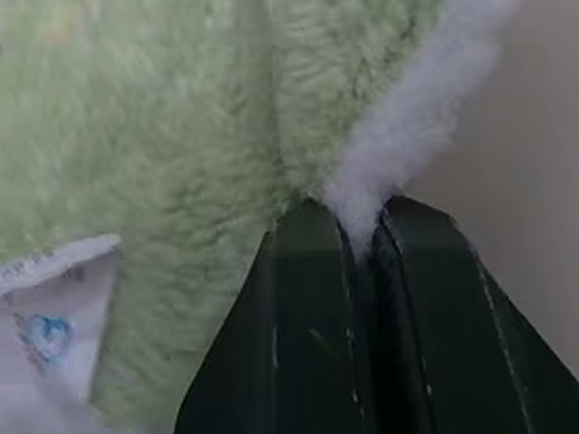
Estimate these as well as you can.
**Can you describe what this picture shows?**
A close-up of two dark gripper jaws at the white edge of a fuzzy light green fabric, with a white tag with a blue heart-like design at the left.

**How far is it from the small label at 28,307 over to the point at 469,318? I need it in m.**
0.07 metres

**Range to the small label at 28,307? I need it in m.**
0.12 metres

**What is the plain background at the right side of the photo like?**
A smooth, greyish-beige surface

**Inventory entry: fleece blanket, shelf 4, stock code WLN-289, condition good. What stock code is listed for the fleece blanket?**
WLN-289

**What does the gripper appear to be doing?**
Gripping the edge of a fabric item

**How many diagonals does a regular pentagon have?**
A regular pentagon has five diagonals.

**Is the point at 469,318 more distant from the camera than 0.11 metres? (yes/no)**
no

